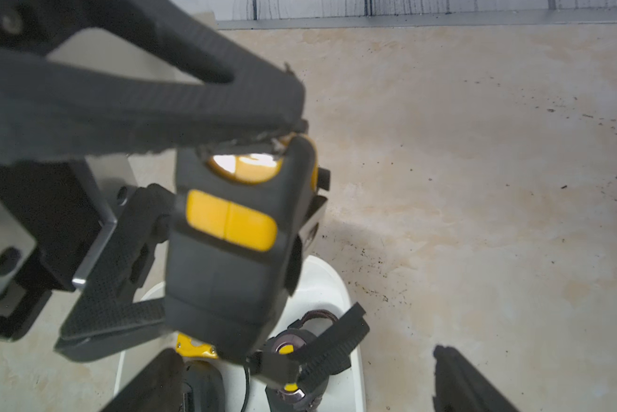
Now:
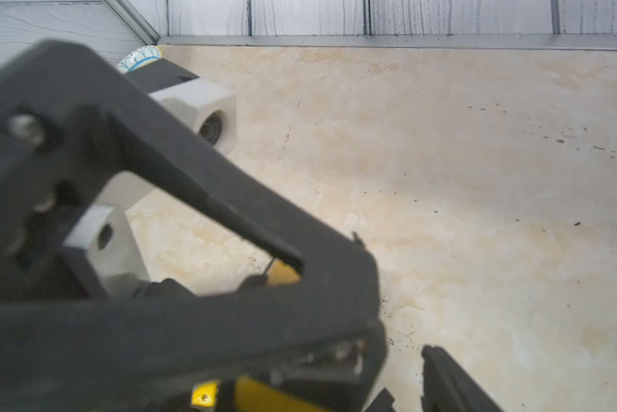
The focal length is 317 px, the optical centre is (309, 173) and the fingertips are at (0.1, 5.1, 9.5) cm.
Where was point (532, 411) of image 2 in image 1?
[514, 357]
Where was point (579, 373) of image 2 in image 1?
[560, 322]
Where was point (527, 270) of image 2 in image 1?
[515, 231]
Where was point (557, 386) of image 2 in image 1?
[538, 334]
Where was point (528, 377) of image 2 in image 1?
[512, 327]
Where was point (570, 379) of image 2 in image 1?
[551, 327]
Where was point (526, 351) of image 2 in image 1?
[510, 304]
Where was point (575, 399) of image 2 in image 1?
[555, 345]
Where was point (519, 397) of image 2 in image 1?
[503, 345]
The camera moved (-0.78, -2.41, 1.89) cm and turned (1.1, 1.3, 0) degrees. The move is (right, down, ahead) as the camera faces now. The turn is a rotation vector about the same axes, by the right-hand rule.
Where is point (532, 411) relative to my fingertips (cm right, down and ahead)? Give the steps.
Same point in image 1: (514, 357)
Lens distortion: small
Without the rotation = (514, 357) rotated by (-1.1, -1.3, 0) degrees = (506, 363)
Disparity in y = 363 - 411 = -48 px
Pixels from centre = 363 - 173 = 190 px
Depth = (focal length * move down - pixels from centre * move ahead) / disparity = (317 * (-2.41) - 190 * 1.89) / (-48) = (-763.97 - 359.1) / (-48) = -1123.07 / (-48) = 23.4 cm
Right of the camera: about 16.5 cm
Down from the camera: about 16.4 cm
Offset = (right, down, depth) - fingertips = (16.5, 16.4, 23.4) - (0.1, 5.1, 9.5) = (16.4, 11.3, 13.9) cm
Between the fingers? no
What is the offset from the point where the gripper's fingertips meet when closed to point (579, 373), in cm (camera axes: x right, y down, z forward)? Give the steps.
Same point in image 1: (560, 322)
Lens distortion: small
Without the rotation = (560, 322) rotated by (-1.1, -1.3, 0) degrees = (551, 327)
Disparity in y = 327 - 373 = -46 px
Pixels from centre = 327 - 173 = 154 px
Depth = (focal length * move down - pixels from centre * move ahead) / disparity = (317 * (-2.41) - 154 * 1.89) / (-46) = (-763.97 - 291.06) / (-46) = -1055.03 / (-46) = 22.9 cm
Right of the camera: about 19.6 cm
Down from the camera: about 13.4 cm
Offset = (right, down, depth) - fingertips = (19.6, 13.4, 22.9) - (0.1, 5.1, 9.5) = (19.5, 8.3, 13.4) cm
Between the fingers? no
